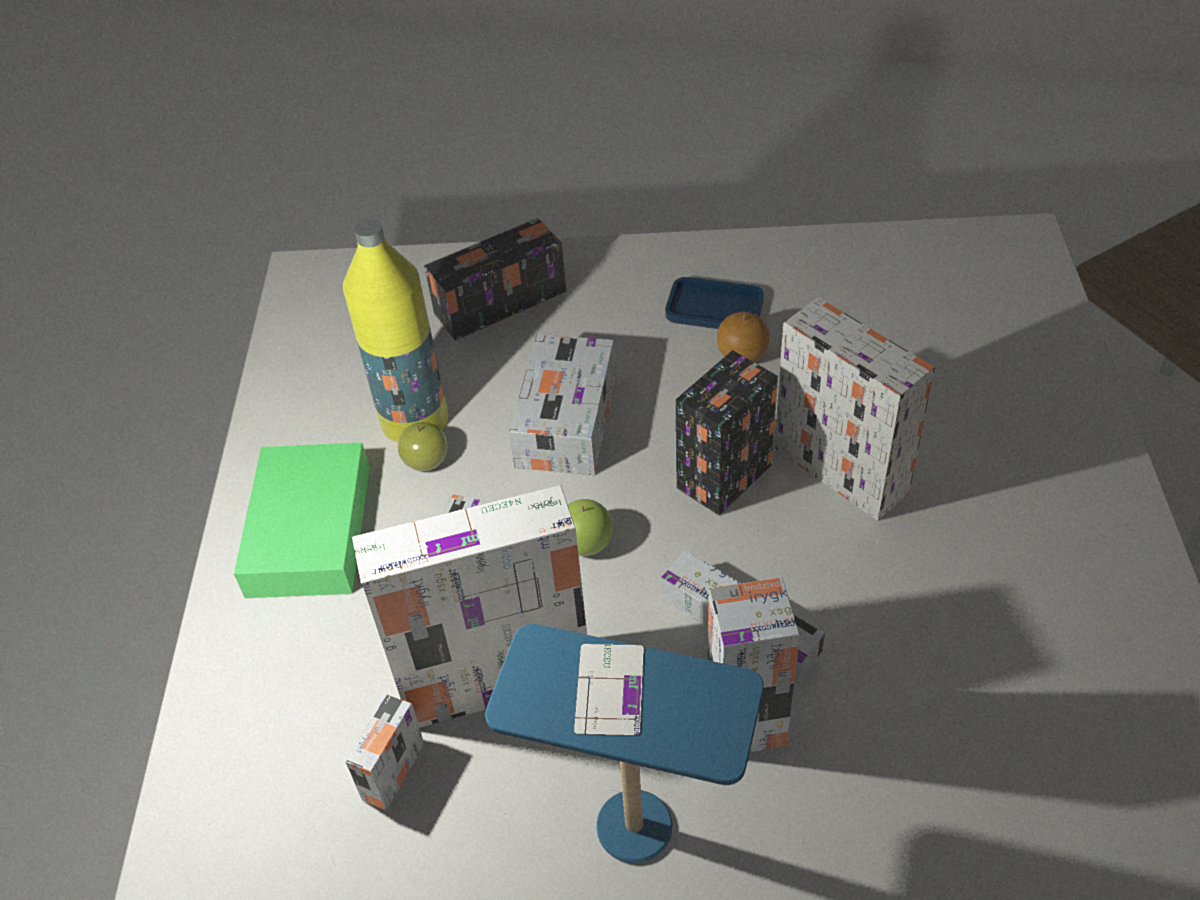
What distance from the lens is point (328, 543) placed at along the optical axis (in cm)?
144.4

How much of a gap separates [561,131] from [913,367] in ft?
7.27

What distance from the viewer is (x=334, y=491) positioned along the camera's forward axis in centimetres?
149.4

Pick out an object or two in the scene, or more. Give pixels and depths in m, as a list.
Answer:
- bottle (393,334): 1.461 m

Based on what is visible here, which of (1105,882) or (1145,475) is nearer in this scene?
(1105,882)

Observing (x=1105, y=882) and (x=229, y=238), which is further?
(x=229, y=238)

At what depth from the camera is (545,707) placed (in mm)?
1063

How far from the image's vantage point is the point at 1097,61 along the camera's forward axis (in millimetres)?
3381

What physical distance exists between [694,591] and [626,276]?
574 mm

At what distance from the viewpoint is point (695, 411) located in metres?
1.40

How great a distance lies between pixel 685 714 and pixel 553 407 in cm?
57.1

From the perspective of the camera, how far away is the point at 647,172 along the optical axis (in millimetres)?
3248

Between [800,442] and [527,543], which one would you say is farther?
[800,442]

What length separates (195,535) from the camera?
2.54 m

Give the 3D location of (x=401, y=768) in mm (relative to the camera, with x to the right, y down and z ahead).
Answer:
(-200, 322, 1284)

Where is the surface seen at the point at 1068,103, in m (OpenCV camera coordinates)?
(1.233, -0.912, 3.346)

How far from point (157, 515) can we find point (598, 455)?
4.466 ft

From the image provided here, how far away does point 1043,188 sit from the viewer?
3121mm
